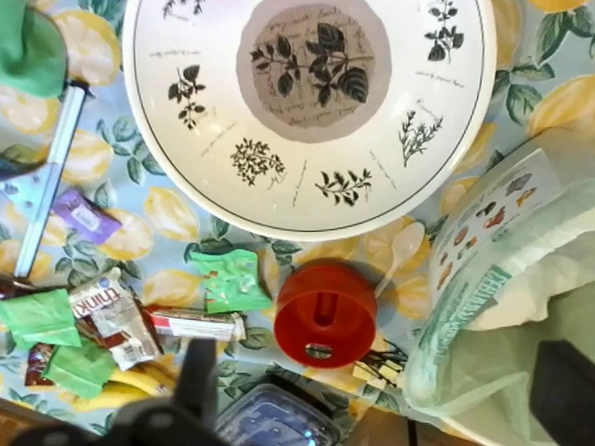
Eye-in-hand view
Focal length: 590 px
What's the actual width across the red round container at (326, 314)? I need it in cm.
12.0 cm
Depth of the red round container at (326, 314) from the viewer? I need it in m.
0.762 m
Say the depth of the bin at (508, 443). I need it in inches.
21.4 in
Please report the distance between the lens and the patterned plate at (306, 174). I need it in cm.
64.3 cm
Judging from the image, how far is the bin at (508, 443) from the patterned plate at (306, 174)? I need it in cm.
33.6 cm
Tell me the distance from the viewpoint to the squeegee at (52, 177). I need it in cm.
71.2 cm
